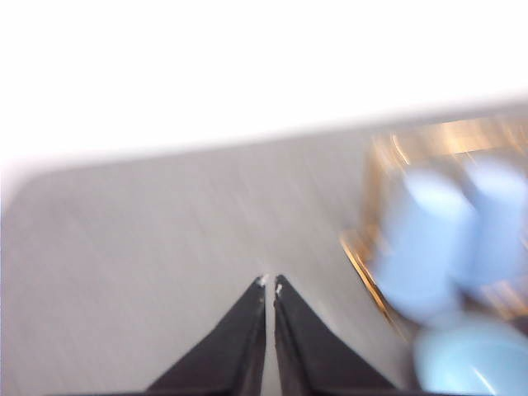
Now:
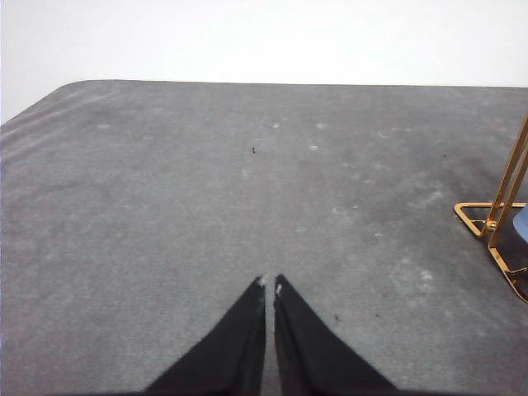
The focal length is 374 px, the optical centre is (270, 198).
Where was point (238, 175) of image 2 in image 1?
[189, 252]
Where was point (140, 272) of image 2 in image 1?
[131, 358]
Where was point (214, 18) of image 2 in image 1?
[144, 102]
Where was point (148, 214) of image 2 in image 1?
[125, 304]
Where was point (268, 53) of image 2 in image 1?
[196, 122]
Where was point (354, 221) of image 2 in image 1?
hidden
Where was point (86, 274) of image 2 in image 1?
[91, 368]
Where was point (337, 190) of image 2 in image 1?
[266, 253]
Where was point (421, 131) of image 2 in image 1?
[326, 180]
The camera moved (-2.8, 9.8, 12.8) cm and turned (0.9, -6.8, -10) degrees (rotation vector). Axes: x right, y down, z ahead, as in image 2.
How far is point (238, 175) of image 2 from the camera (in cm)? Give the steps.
Match in image 1: (189, 252)
Lens distortion: small
Corrected for the turn = (189, 252) rotated by (-0.9, 6.8, 10) degrees = (226, 246)
Parallax in y = 246 − 175 = 71 px
Pixels from centre = 246 − 198 = 48 px
Depth = (focal length × move down − pixels from centre × move ahead) / parallax = (374 × 9.8 − 48 × 12.8) / 71 = (3665.2 − 614.4) / 71 = 3050.8 / 71 = 43.0 cm
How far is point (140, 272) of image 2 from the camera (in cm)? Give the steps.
Match in image 1: (131, 358)
Lens distortion: small
Corrected for the turn = (131, 358) rotated by (-0.9, 6.8, 10) degrees = (154, 336)
Parallax in y = 336 − 272 = 64 px
Pixels from centre = 336 − 198 = 138 px
Depth = (focal length × move down − pixels from centre × move ahead) / parallax = (374 × 9.8 − 138 × 12.8) / 64 = (3665.2 − 1766.4) / 64 = 1898.8 / 64 = 29.7 cm
